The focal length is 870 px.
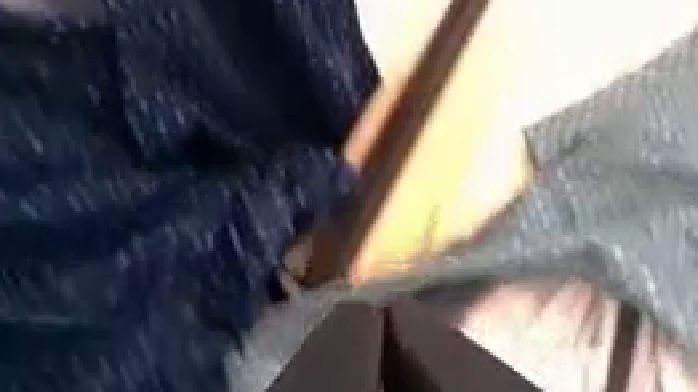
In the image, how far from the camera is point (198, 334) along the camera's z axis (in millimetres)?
437

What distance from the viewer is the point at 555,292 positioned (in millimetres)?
470

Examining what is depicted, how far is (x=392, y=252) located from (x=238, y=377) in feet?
0.39

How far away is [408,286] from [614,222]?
0.377ft

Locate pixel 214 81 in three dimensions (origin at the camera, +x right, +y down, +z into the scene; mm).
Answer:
(-69, -59, 440)

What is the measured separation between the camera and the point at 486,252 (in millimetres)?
483

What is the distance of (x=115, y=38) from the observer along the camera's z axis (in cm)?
36.3

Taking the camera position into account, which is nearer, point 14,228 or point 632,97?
point 14,228

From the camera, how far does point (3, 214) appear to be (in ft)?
1.09

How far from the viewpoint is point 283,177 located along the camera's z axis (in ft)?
1.61

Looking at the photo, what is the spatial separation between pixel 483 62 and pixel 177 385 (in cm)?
29.9

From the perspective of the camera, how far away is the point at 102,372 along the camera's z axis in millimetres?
381

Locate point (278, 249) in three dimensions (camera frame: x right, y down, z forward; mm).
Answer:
(-40, 30, 484)

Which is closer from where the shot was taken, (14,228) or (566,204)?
(14,228)

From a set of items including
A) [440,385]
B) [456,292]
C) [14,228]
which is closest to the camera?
[440,385]

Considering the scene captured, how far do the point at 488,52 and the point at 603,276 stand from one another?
0.633 ft

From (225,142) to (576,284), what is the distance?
0.676 ft

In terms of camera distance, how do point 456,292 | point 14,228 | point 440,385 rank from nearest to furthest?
point 440,385 < point 14,228 < point 456,292

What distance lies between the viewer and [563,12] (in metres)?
0.59

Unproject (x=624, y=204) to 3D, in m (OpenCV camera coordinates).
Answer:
(0.149, 0.004, 0.477)

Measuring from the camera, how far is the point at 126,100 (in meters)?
0.39

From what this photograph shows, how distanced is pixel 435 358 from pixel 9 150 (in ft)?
0.95
